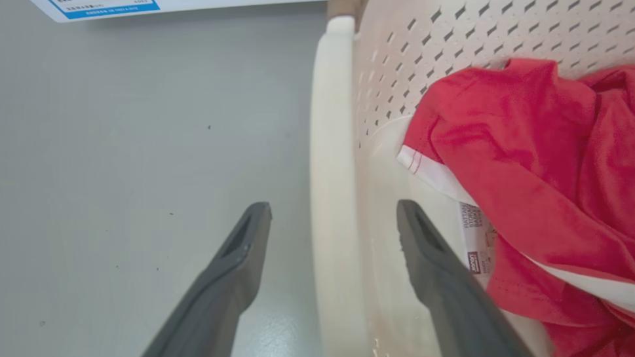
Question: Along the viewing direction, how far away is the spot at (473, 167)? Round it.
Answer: Approx. 21 cm.

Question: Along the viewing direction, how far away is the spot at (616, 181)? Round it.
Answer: Approx. 18 cm.

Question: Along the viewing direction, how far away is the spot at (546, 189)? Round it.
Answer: Approx. 19 cm.

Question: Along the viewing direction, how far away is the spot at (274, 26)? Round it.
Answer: Approx. 29 cm.

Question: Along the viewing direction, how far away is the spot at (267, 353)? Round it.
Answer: Approx. 23 cm.

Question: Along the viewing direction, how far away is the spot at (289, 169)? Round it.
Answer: Approx. 26 cm.

